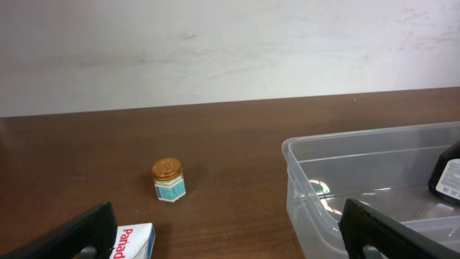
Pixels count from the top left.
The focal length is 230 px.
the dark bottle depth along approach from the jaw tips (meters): 0.168
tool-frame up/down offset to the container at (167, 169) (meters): down: 0.110
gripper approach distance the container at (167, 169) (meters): 0.183
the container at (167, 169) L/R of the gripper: left
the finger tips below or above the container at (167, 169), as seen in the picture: below
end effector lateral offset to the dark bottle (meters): right: 0.275
